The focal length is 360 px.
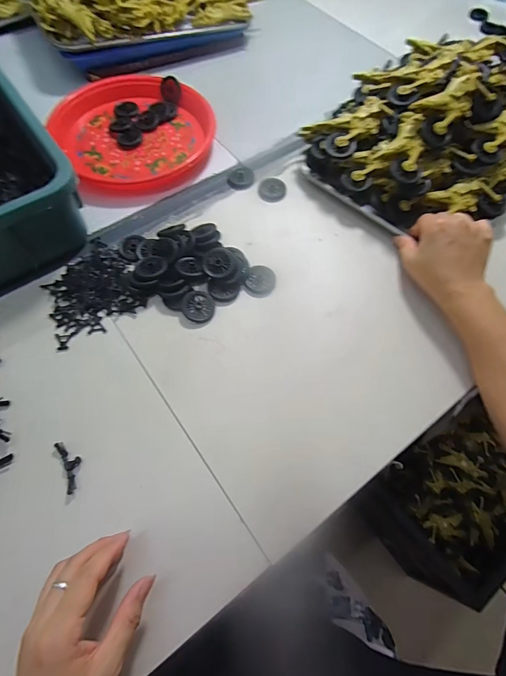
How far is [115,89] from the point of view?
0.561 meters

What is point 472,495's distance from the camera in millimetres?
789

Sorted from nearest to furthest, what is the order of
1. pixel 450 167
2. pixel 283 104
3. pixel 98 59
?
pixel 450 167 < pixel 98 59 < pixel 283 104

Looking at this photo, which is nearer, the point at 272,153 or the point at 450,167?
the point at 450,167

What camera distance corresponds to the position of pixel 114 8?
550 millimetres

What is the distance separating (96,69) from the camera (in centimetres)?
61.3

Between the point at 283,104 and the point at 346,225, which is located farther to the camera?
the point at 283,104

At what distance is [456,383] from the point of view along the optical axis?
382mm

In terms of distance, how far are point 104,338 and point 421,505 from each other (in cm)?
77.9

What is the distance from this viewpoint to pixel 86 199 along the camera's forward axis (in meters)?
0.477

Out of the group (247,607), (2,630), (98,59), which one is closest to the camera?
(2,630)

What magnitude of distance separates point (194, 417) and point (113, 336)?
0.133 metres

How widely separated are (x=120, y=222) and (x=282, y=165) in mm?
247

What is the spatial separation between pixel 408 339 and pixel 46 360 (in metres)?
0.400

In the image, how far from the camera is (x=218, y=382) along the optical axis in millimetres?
378

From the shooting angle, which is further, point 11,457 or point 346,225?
point 346,225

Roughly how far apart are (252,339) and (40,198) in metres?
0.261

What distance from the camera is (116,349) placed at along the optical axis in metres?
0.391

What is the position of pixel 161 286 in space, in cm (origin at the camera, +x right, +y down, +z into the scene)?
(-10.5, -5.9, 40.9)

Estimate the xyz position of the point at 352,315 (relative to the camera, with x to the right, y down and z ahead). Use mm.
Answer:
(117, -27, 420)

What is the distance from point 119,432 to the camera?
13.71 inches

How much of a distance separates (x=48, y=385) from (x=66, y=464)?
3.38 inches

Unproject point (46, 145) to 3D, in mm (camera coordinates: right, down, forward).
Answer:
(-225, -210, 387)
